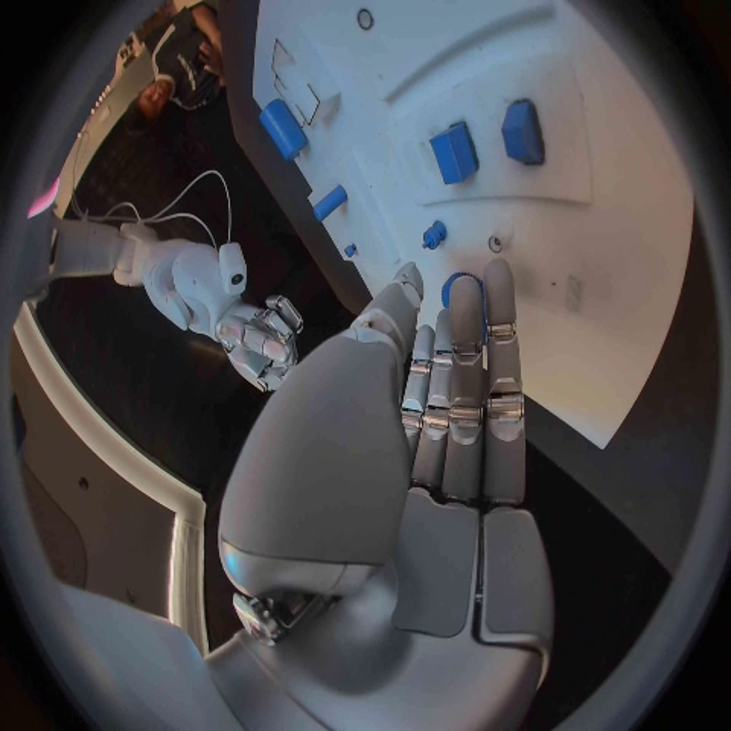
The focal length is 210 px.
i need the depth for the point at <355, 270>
0.392 m
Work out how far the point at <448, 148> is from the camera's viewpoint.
0.071 m
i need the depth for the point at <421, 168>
0.109 m
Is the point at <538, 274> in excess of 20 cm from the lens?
no
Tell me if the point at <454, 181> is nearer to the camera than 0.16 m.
yes
